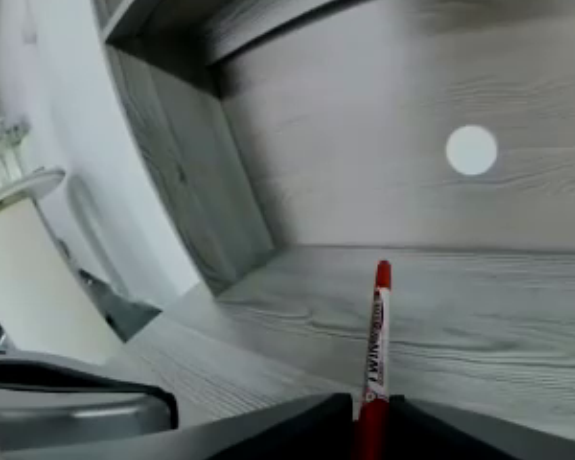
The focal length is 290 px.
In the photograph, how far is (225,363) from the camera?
0.873ft

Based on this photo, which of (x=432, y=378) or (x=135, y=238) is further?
(x=135, y=238)

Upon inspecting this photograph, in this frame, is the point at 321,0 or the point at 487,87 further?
the point at 321,0

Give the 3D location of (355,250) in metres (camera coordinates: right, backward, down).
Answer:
(0.085, -0.359, 0.025)

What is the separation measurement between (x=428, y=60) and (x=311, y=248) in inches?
11.01

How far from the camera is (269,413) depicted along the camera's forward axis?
8.5 centimetres

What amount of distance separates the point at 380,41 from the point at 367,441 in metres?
0.302

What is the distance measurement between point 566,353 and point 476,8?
10.94 inches

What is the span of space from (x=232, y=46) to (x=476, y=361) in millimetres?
402

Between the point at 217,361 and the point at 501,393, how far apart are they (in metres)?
0.245

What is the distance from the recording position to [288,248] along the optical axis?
1.458ft

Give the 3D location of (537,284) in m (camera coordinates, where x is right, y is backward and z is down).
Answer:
(0.211, -0.185, 0.046)

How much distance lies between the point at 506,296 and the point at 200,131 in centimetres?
39.0

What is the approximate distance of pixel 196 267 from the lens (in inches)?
14.67

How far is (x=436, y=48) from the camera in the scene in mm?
209

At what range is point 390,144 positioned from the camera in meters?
0.281

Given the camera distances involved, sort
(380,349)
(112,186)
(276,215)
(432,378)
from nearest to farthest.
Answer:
(380,349)
(432,378)
(276,215)
(112,186)

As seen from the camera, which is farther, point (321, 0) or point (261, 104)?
point (261, 104)

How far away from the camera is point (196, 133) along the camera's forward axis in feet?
1.215

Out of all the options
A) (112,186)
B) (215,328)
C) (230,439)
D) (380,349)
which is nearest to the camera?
(230,439)

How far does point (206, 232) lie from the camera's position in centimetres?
38.3

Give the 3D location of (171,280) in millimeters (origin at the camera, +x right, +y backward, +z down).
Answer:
(-371, -933, 155)

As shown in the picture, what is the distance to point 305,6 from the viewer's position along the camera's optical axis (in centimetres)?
24.9
